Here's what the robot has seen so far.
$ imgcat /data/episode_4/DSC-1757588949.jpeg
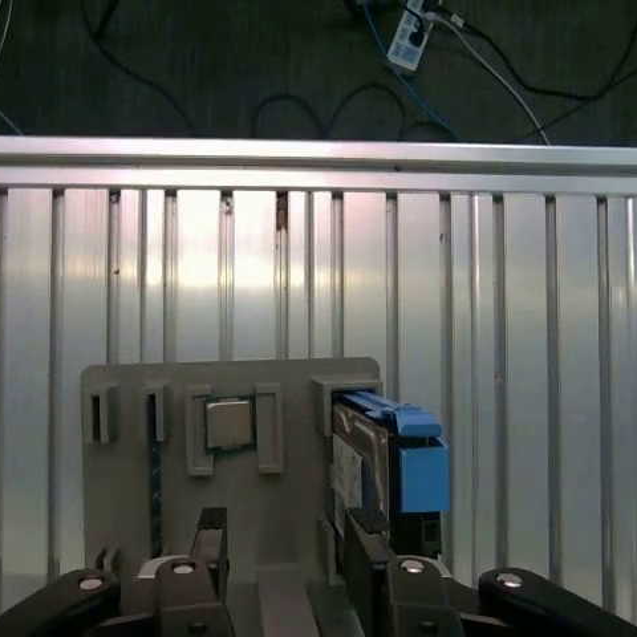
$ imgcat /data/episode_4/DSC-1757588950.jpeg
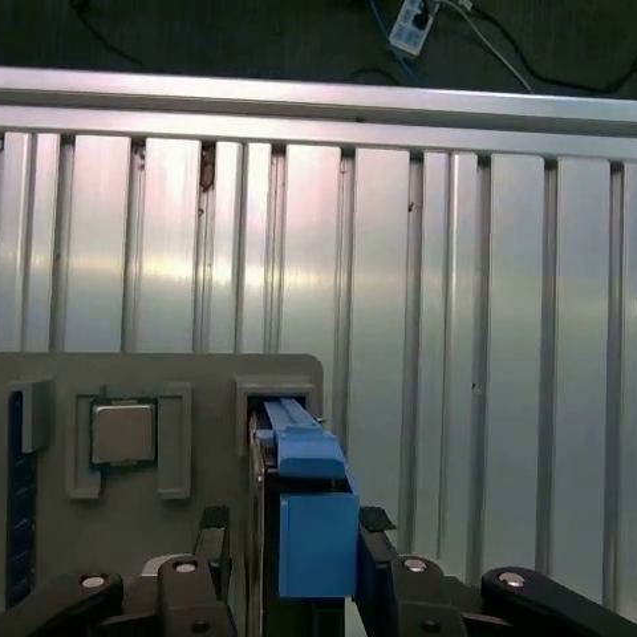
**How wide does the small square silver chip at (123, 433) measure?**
roughly 1.3 inches

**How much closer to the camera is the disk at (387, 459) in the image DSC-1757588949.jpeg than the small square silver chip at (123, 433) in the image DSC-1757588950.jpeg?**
2.2 inches

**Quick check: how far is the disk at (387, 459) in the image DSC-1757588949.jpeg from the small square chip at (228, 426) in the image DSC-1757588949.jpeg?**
roughly 6.1 inches

